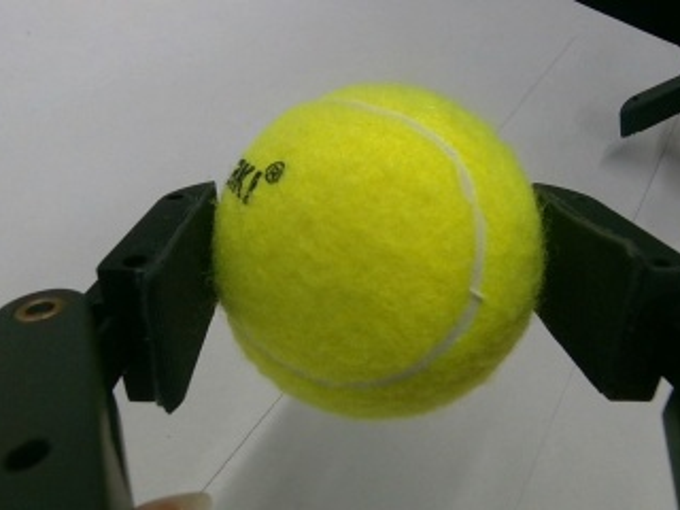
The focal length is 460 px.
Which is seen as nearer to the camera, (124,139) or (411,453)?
(411,453)

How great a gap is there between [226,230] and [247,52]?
0.255m

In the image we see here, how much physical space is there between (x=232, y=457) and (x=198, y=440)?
14mm

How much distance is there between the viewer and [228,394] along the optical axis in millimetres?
173

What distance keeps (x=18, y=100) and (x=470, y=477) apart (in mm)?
281

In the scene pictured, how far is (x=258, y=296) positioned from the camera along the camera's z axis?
6.9 centimetres

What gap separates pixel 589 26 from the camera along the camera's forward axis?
0.383 metres

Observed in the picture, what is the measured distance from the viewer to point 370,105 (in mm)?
70

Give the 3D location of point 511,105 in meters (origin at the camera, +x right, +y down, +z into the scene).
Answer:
(0.113, -0.099, 0.304)

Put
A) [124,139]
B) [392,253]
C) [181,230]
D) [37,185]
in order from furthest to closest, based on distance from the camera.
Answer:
1. [124,139]
2. [37,185]
3. [181,230]
4. [392,253]

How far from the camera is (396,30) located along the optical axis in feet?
1.090

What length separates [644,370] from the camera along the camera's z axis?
7.8 centimetres

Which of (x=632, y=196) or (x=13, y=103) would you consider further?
(x=632, y=196)

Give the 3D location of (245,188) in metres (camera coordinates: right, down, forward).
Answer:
(-0.014, -0.010, 0.070)

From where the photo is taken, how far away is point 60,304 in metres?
0.073

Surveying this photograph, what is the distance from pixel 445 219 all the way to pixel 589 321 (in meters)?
0.042

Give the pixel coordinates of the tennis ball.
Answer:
[379, 249]

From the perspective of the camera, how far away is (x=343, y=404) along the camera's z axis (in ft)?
0.251
